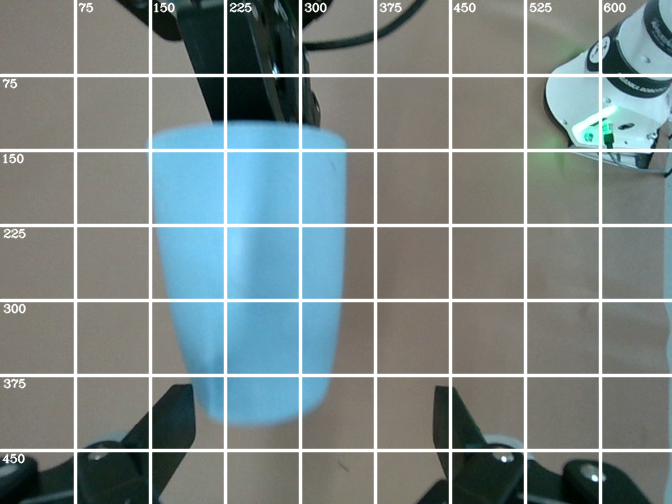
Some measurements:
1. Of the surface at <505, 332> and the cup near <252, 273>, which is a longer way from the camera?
the surface at <505, 332>
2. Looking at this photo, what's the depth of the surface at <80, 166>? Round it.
56 centimetres
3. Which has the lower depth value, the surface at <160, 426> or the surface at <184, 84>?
the surface at <160, 426>
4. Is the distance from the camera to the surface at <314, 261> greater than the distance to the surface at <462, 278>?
no
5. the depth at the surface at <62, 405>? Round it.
50 centimetres
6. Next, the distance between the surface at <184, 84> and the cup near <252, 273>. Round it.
58 centimetres
